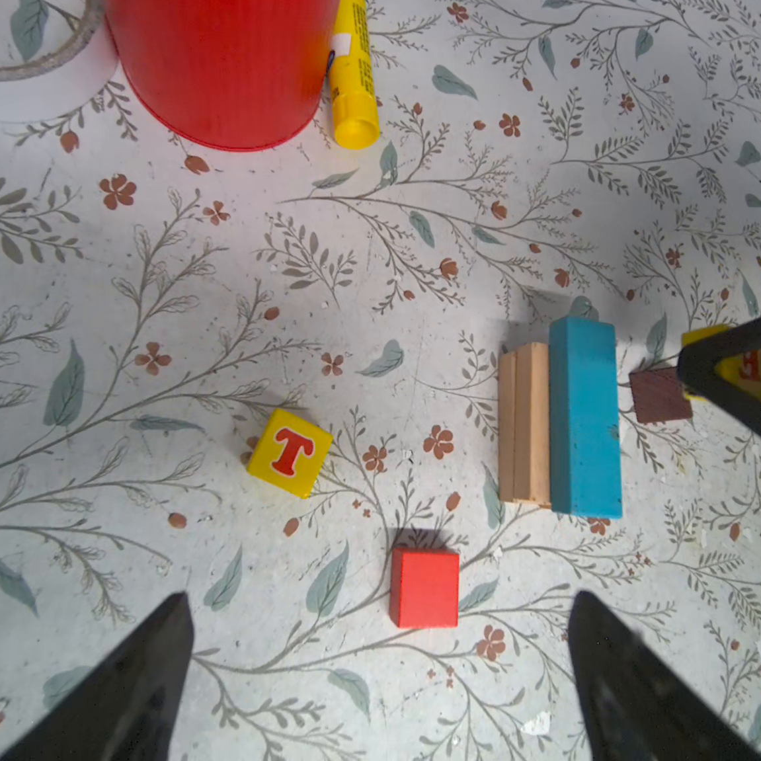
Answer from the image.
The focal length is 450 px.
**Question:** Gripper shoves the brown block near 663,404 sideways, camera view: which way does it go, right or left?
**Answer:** right

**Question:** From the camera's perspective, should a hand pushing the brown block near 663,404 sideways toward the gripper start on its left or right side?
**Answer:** right

